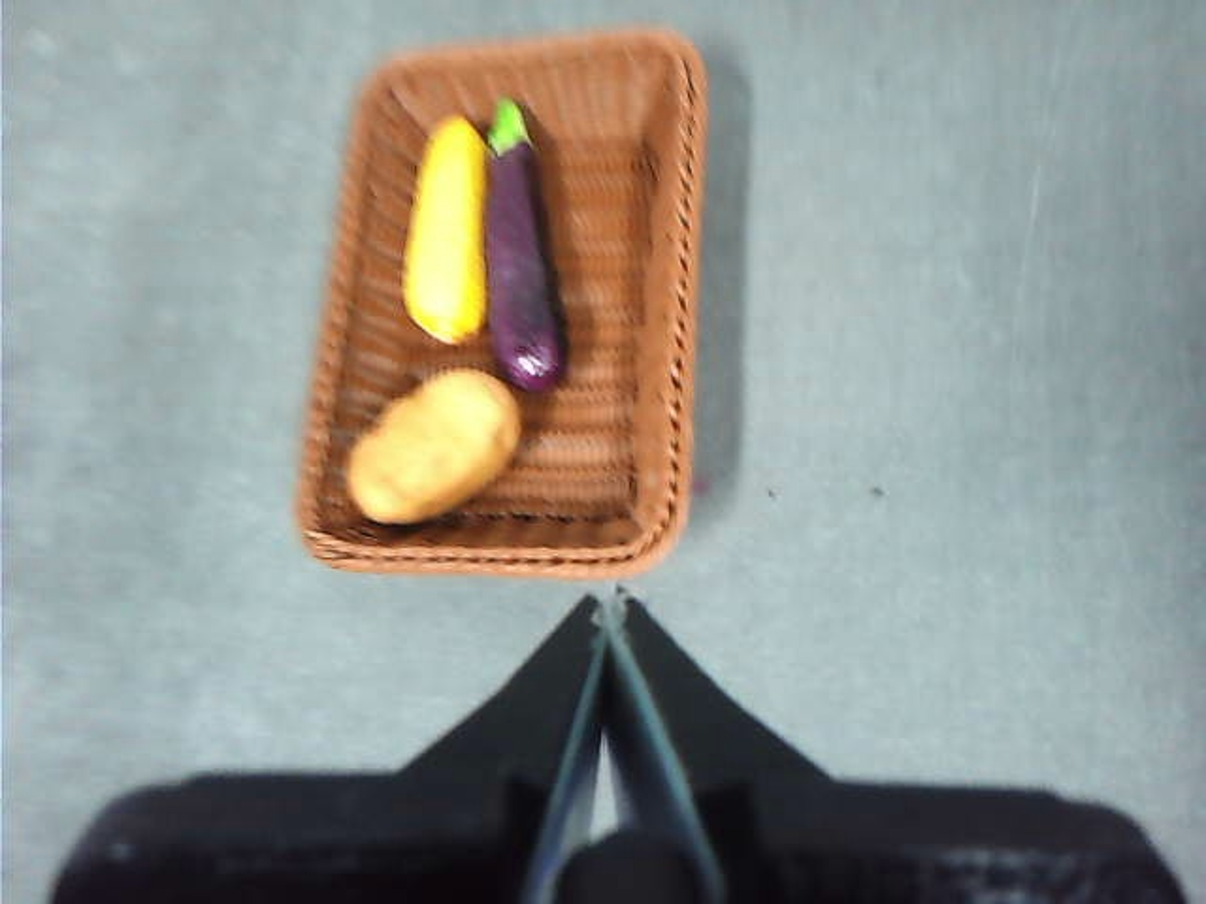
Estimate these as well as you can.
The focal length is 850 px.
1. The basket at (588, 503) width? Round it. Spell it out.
nineteen centimetres
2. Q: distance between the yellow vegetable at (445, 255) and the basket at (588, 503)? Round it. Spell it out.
fifteen centimetres
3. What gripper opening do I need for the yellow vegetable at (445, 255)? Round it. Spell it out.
four centimetres
